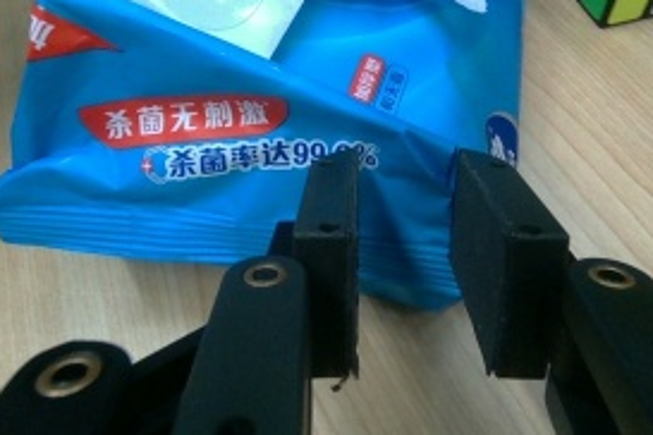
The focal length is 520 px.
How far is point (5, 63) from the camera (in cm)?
21.3
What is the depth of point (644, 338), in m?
0.058
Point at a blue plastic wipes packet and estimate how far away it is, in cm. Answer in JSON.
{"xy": [175, 130], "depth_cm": 11.9}
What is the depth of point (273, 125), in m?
0.109
